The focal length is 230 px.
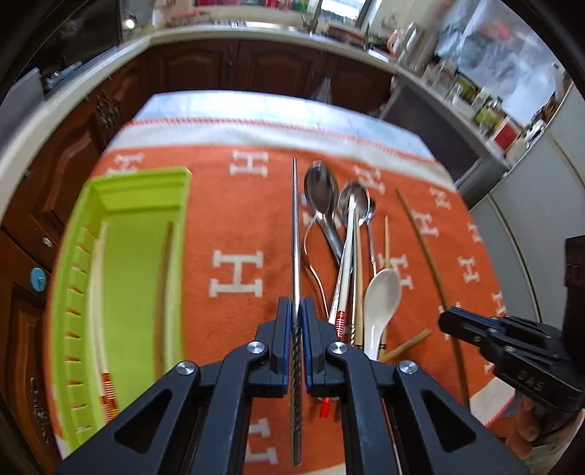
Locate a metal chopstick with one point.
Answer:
[295,227]

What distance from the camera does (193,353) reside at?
15.5cm

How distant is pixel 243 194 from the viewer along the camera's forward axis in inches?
9.52

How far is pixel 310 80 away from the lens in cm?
77.7

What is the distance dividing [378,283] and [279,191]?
5.90 inches

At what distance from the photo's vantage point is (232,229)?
0.218 metres

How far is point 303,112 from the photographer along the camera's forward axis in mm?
384

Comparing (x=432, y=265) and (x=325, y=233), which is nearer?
(x=325, y=233)

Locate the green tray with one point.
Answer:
(73, 285)

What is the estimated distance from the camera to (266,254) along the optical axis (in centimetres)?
21.3

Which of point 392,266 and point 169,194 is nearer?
point 169,194

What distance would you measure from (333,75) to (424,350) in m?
1.035

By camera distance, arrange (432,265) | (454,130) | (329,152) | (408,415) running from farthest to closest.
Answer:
(454,130) > (329,152) > (432,265) > (408,415)

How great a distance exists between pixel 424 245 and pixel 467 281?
10.4 cm

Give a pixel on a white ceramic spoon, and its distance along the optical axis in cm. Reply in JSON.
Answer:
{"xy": [380, 303], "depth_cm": 19.8}

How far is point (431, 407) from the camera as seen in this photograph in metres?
0.050

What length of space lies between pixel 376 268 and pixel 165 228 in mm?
222

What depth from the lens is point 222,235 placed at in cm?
21.2

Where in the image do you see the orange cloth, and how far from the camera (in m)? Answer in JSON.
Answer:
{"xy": [234, 205], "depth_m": 0.232}

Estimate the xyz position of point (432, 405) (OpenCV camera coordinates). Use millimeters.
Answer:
(47, 52, 50)

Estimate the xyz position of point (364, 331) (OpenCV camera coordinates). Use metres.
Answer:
(0.067, 0.077, 0.189)
